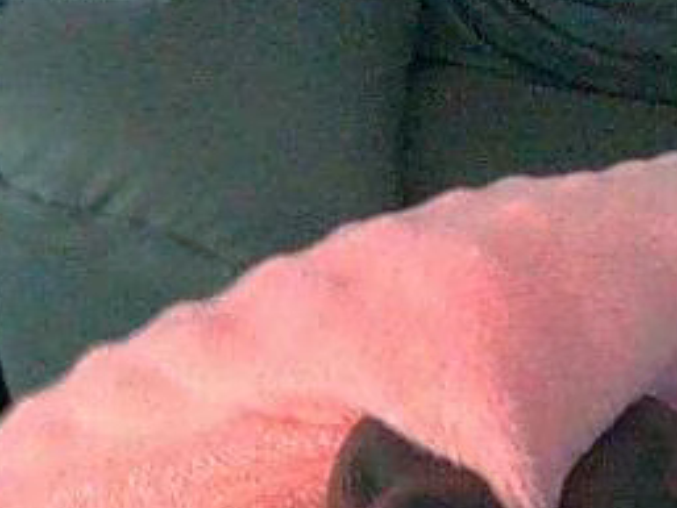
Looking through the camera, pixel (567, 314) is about 0.093 meters away.
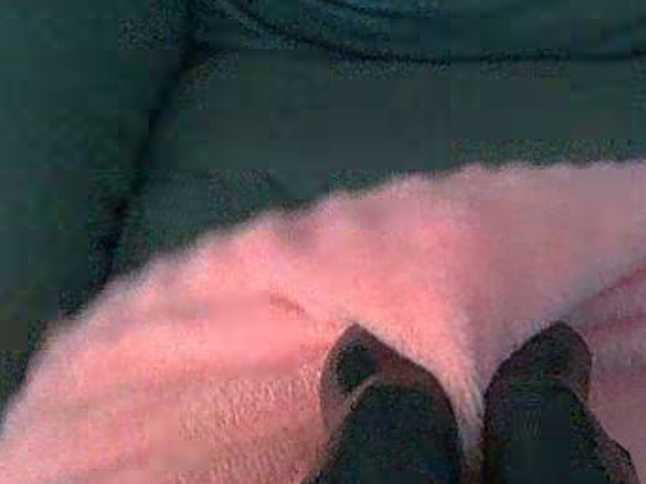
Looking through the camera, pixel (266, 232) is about 0.137 meters away.
